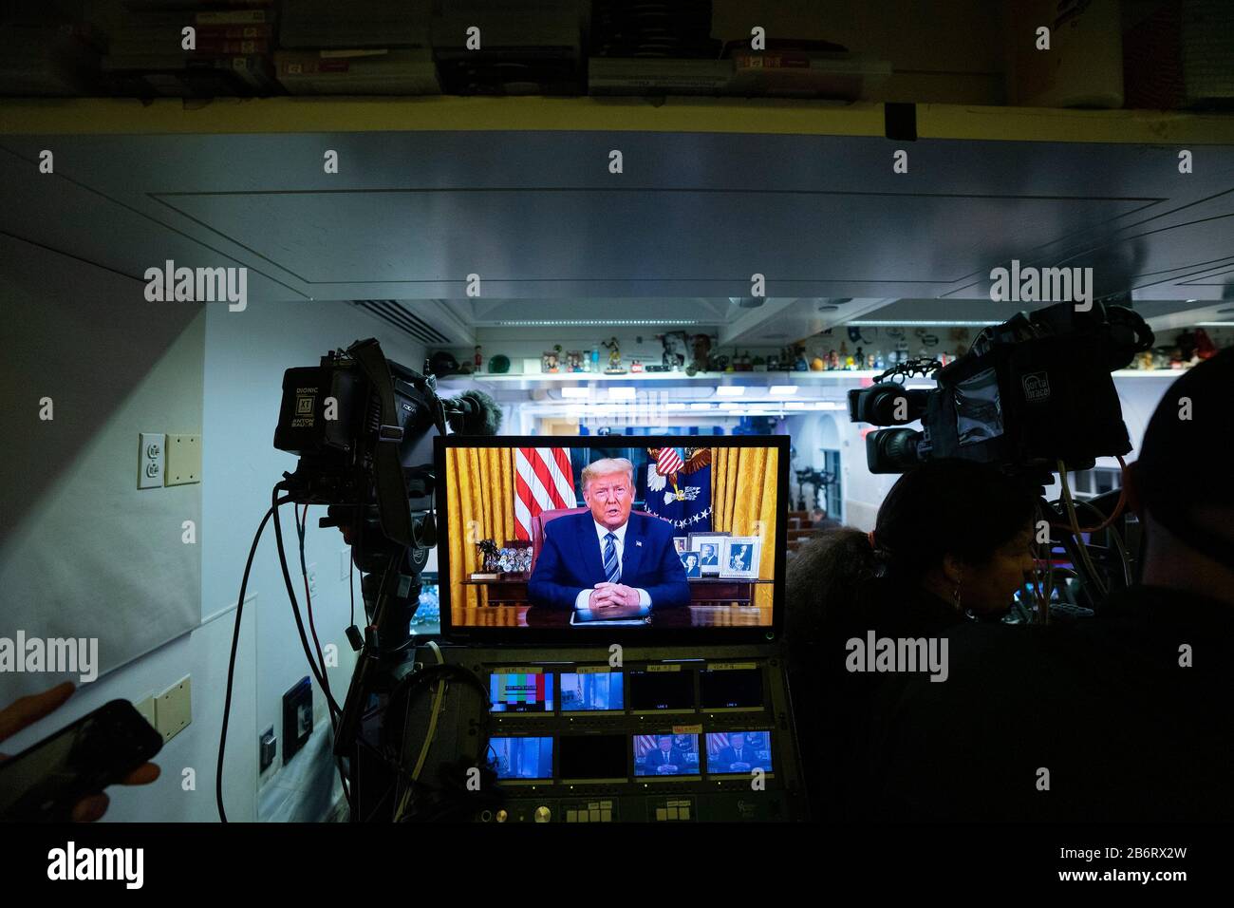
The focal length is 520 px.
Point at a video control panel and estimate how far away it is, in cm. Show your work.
Location: (640, 735)
Endpoints: (492, 726), (794, 745)
Span in pixels = √((794 - 492)² + (745 - 726)²) = 303 px
True span ≈ 47.5 cm
Distance = focal length · true span / span in pixels = 520 · 47.5 / 303 = 81.5 cm
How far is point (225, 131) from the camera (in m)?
0.58
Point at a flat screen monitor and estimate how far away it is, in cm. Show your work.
Location: (611, 537)
Endpoints: (440, 539), (786, 537)
Span in pixels = √((786 - 440)² + (539 - 537)²) = 346 px
True span ≈ 56.7 cm
Distance = focal length · true span / span in pixels = 520 · 56.7 / 346 = 85.2 cm
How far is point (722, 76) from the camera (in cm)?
59.0
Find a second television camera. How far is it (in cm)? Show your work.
Location: (1012, 395)
Endpoints: (867, 435), (1150, 346)
Span in pixels = √((1150 - 867)² + (435 - 346)²) = 297 px
True span ≈ 46.1 cm
Distance = focal length · true span / span in pixels = 520 · 46.1 / 297 = 80.7 cm
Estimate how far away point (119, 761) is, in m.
0.55
